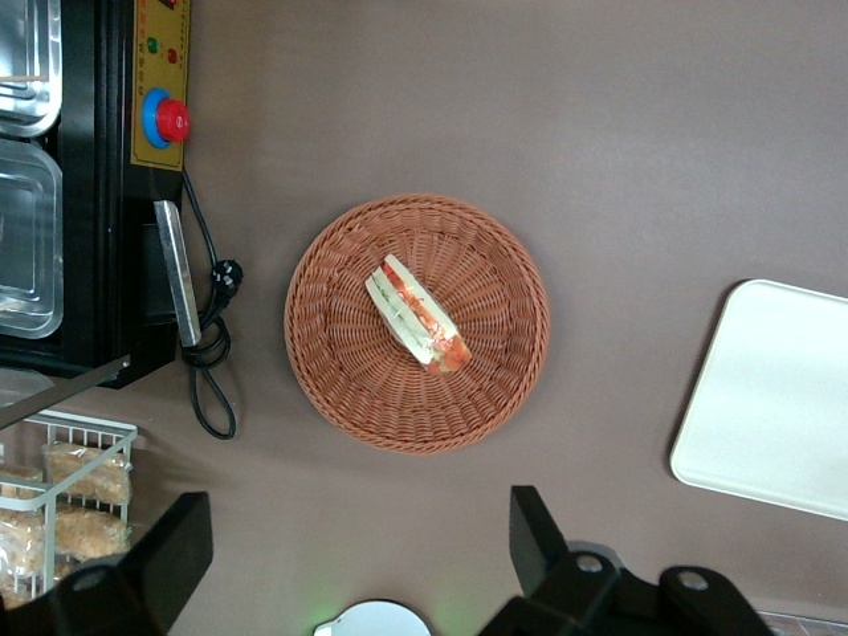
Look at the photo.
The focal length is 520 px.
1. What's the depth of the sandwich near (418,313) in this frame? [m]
About 0.517m.
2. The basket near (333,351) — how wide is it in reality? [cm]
Looks like 29.3cm.
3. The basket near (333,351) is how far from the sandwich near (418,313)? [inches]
About 5.8in, straight-line.
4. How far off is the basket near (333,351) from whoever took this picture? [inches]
It's roughly 24.2in from the lens.
